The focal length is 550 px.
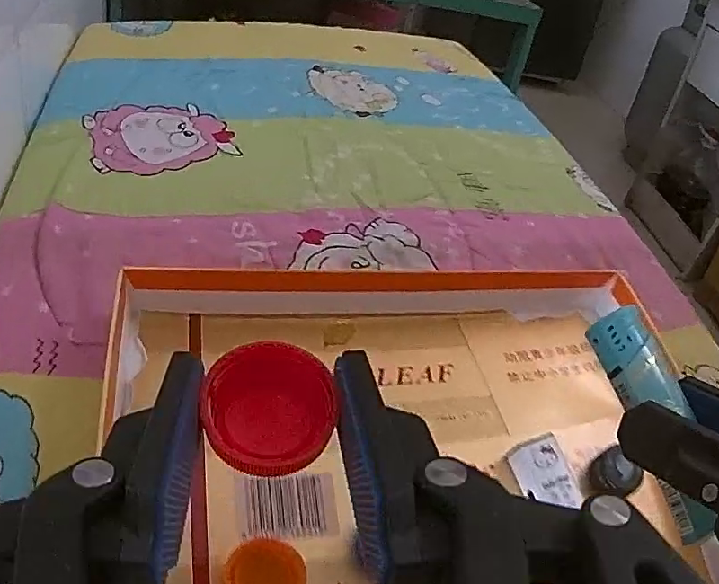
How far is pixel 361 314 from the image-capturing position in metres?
0.30

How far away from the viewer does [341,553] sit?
20.7cm

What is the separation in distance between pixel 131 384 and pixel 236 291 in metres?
0.07

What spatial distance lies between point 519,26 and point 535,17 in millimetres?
44

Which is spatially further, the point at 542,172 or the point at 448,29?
the point at 448,29

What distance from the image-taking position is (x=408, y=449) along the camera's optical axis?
0.09 meters

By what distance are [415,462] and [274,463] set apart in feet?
0.13

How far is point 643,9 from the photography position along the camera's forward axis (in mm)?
1820

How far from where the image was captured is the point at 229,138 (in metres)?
0.41

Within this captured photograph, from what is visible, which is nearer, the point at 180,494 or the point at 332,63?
the point at 180,494

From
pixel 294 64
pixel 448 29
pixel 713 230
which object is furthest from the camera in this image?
pixel 448 29

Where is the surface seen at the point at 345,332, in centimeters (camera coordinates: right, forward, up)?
(-0.7, 29.2, -2.2)

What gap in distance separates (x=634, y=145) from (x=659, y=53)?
0.33 m

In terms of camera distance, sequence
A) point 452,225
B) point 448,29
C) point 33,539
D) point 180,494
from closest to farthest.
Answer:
point 33,539, point 180,494, point 452,225, point 448,29

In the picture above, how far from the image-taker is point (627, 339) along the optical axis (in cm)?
16.3

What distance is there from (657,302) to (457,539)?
0.38 meters

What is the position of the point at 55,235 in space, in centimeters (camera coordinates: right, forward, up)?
(-18.2, 29.4, 3.1)

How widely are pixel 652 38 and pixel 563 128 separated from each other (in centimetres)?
59.9

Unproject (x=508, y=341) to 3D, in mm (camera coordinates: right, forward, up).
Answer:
(87, 314, -30)

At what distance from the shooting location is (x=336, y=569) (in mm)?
202

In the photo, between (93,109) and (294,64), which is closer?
(93,109)

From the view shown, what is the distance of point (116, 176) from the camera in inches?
13.76

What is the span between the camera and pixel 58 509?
68 mm
